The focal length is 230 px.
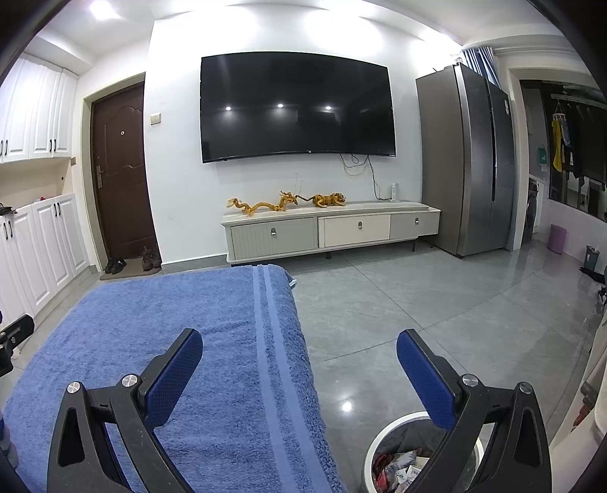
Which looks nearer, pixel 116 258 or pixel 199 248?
pixel 199 248

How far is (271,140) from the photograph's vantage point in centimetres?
150.0

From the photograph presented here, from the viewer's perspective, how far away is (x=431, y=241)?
6.698 feet

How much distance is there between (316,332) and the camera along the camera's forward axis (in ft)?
3.462

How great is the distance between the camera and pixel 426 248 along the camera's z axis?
6.458 feet

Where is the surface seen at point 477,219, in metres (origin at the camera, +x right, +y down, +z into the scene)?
(1.554, -0.390, 1.576)

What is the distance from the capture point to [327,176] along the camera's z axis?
176.4 centimetres

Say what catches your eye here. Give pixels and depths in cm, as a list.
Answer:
- grey fridge (467, 163): 140.1 cm
- white round bin (383, 444): 32.9 cm
- wall TV (296, 108): 144.5 cm
- low TV cabinet (330, 228): 163.4 cm

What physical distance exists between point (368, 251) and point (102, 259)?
2795 mm

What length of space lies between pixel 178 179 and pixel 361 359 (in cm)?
166.2

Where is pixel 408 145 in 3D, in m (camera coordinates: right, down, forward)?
(1.030, -1.125, 1.830)

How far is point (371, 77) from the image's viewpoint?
143.5 cm

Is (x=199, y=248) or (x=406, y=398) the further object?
(x=199, y=248)

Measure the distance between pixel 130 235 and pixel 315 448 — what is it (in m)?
2.671

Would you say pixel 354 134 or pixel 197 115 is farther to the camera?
pixel 354 134

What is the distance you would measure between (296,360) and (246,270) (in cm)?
31.7

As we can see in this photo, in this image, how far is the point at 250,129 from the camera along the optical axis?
4.697 ft

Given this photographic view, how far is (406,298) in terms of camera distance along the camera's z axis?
1260 mm
